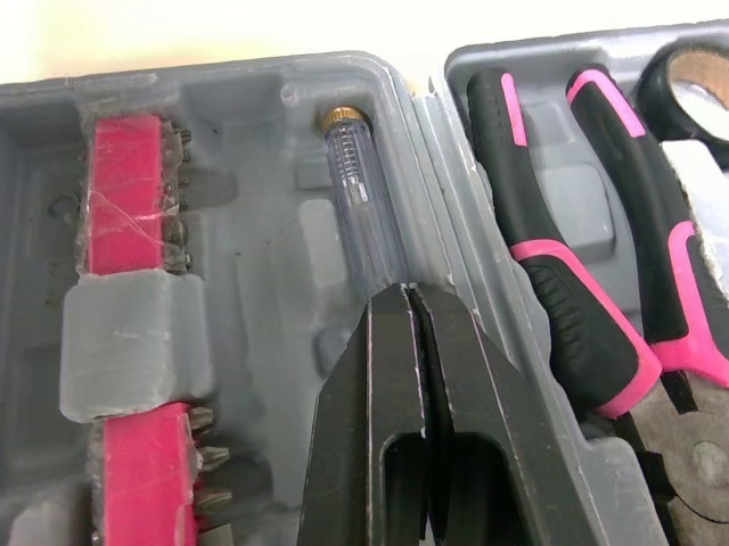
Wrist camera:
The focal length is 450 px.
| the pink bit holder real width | 0.018 m |
